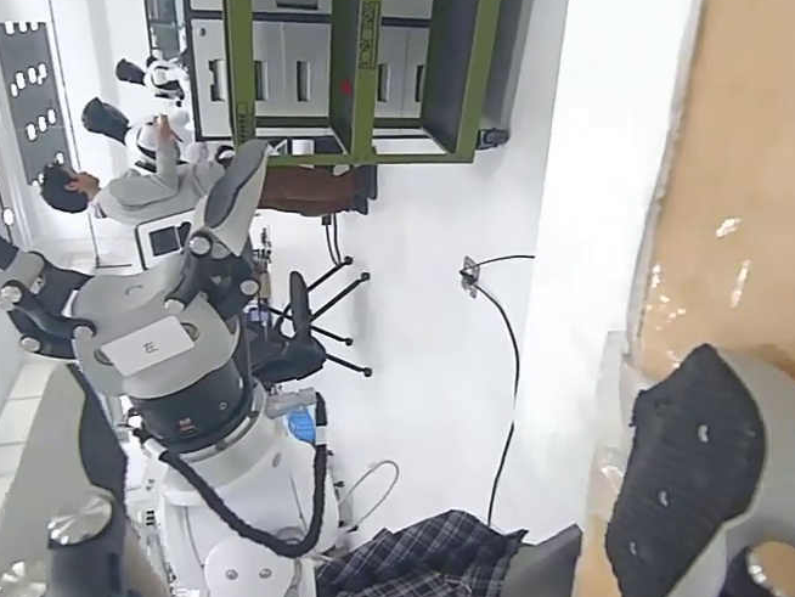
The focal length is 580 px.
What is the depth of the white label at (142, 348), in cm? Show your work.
Actual size ≈ 4.0 cm
Edge pixels: (110, 364), (184, 329)
Size in the image = √((184 - 110)² + (364 - 329)²) = 82 px
Distance = focal length × actual size / size in the image = 580 × 4.0 / 82 = 28.3 cm
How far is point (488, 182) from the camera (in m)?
1.77
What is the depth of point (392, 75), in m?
1.65
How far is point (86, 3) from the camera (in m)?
5.07
